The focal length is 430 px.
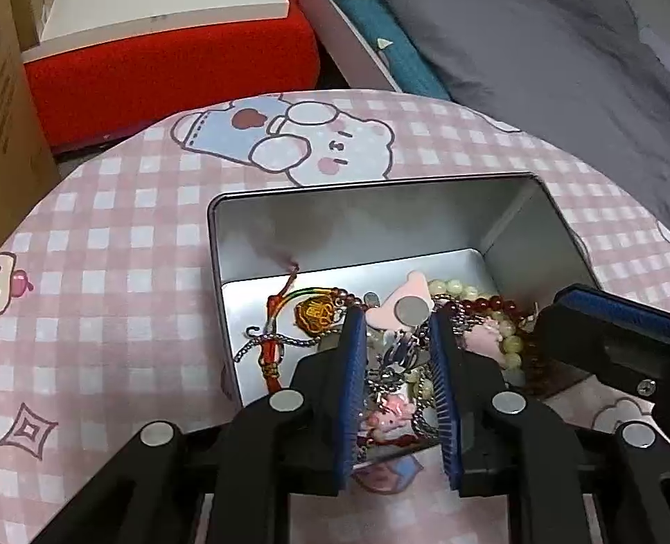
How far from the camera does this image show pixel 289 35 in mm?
939

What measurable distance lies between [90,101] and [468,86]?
85.6cm

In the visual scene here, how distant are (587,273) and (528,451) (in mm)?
118

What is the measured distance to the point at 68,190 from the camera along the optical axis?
0.657 feet

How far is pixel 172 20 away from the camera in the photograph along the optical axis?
817mm

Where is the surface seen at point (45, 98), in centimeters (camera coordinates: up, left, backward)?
(36.3, 69.4, -77.2)

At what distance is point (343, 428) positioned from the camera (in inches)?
3.12

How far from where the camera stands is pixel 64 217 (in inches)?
7.59

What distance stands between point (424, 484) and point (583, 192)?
0.241 metres

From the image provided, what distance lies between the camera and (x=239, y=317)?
18.7 cm

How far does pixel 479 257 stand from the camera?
0.744ft

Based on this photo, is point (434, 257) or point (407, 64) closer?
point (434, 257)

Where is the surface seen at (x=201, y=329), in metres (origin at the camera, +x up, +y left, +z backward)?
(-0.026, 0.059, -0.183)

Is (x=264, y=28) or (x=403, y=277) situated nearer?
(x=403, y=277)

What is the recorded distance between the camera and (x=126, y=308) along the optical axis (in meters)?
0.180

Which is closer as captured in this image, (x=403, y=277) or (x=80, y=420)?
(x=80, y=420)

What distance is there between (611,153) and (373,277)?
705 mm
